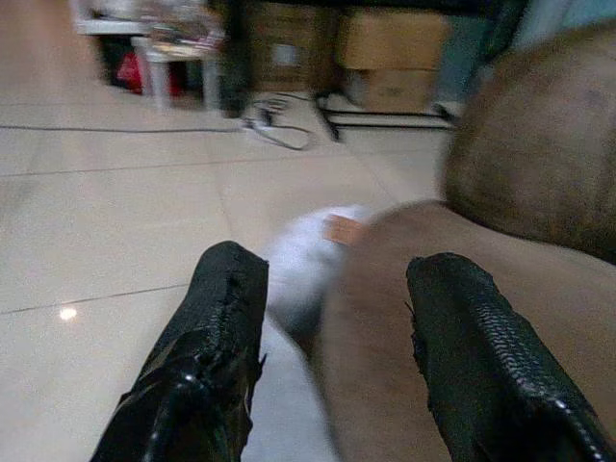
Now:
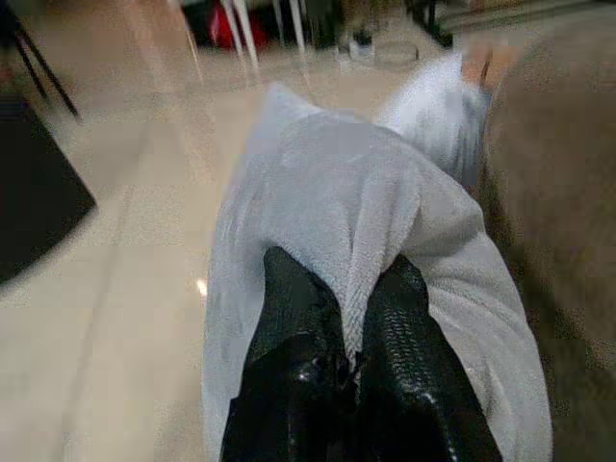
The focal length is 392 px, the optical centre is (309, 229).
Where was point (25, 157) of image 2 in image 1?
out of view
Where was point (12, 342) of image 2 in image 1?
out of view
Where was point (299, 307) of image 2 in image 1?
on the gripper
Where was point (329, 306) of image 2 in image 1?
on the gripper
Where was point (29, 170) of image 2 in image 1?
out of view
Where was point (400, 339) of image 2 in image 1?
on the gripper
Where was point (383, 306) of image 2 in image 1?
on the gripper
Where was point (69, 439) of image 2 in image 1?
out of view
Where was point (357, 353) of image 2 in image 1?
on the gripper
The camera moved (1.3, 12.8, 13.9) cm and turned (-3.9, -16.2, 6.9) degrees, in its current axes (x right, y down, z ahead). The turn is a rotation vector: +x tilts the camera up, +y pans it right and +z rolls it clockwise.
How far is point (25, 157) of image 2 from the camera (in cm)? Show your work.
In image 1: out of view, so can't triangulate
Estimated depth ~ 84.3 cm
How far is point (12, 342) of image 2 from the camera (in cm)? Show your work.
In image 1: out of view, so can't triangulate
Estimated depth ~ 76.2 cm
